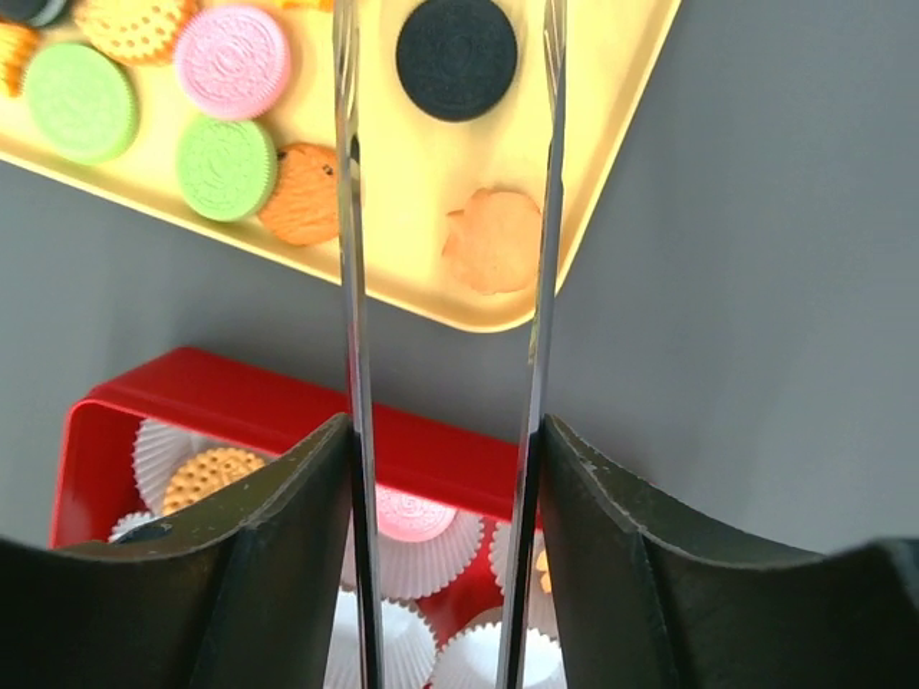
One statement says the pink cookie near (231, 61) is right of the image centre; another says it is left. Which should be rejected, the second or the first?
Options: the first | the second
Answer: the first
If a crop box centered on the paper cup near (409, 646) were slid until it was centered on the pink cookie near (231, 61), would it slide left or right?
Options: left | right
Answer: left
Scanning the photo bottom row first and moving up, which gets encountered earlier, the black cookie near (457, 43) or the paper cup?
Options: the black cookie | the paper cup
Answer: the paper cup
